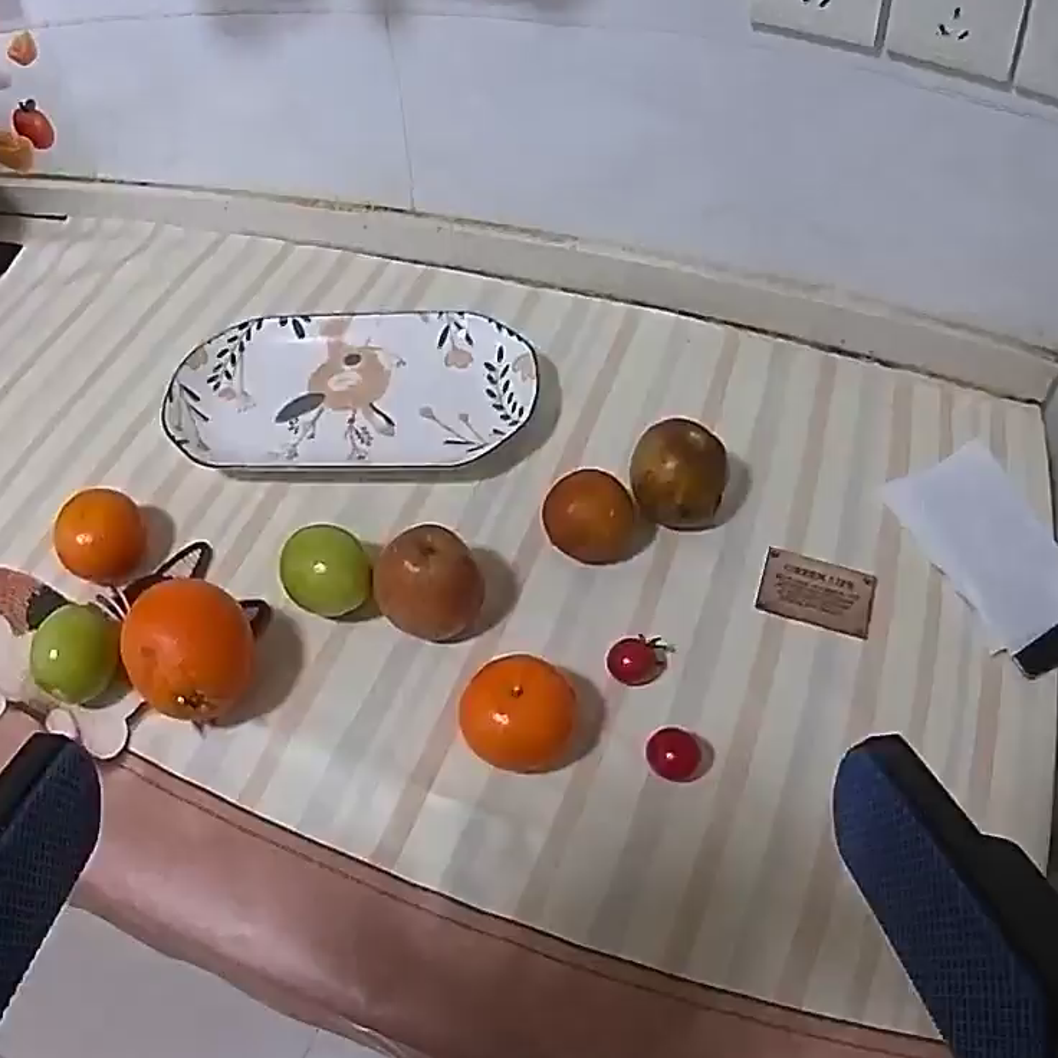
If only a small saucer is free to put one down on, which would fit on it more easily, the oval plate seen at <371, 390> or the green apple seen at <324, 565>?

the green apple

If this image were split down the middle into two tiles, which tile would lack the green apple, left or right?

right

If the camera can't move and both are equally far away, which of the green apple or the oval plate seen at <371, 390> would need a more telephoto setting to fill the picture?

the green apple

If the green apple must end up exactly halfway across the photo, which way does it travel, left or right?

right

